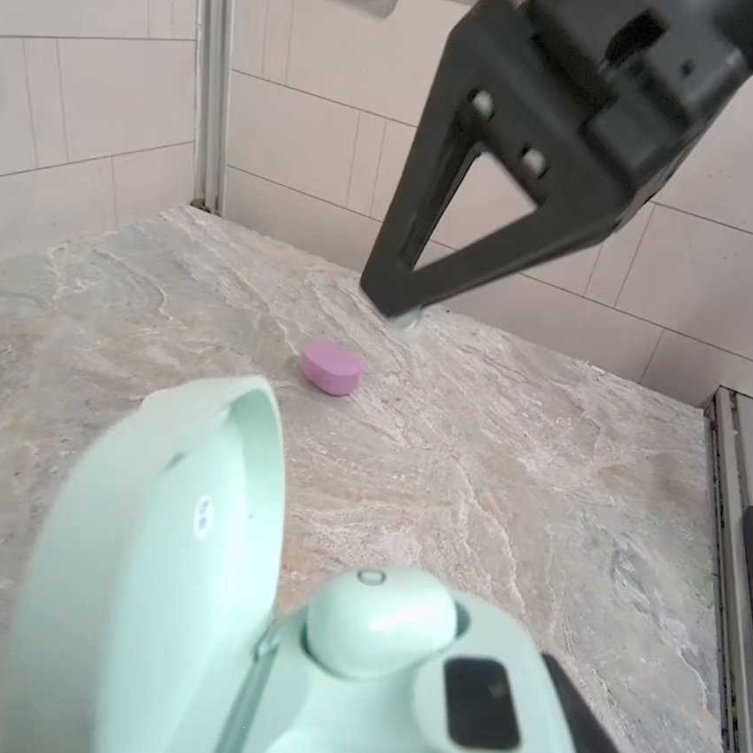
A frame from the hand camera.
### Tell me how far into the scene the white earbud sits, measured from the camera.
Options: 0.041 m | 0.058 m | 0.084 m | 0.028 m
0.084 m

### Guess the length of the white earbud. In m, please.
0.022 m

